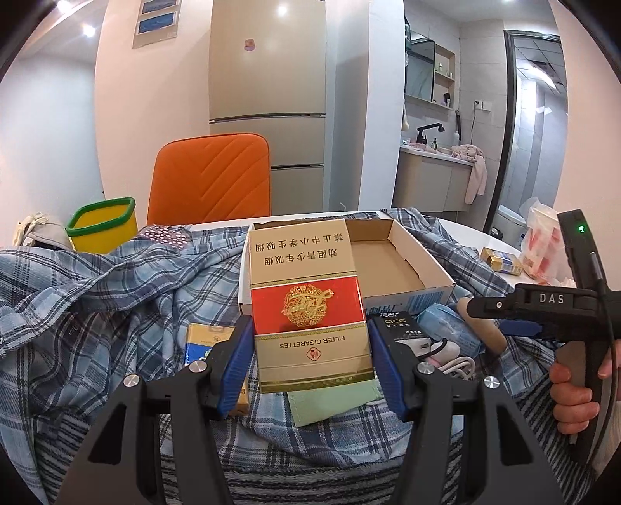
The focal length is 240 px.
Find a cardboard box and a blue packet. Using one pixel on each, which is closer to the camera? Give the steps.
Cardboard box: at (311, 339), depth ≈ 11.0 cm
Blue packet: at (438, 321), depth ≈ 20.7 cm
Comparison: 11.0 < 20.7
Closer: cardboard box
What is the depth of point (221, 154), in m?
0.489
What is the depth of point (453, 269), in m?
0.313
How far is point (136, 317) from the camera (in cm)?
20.8
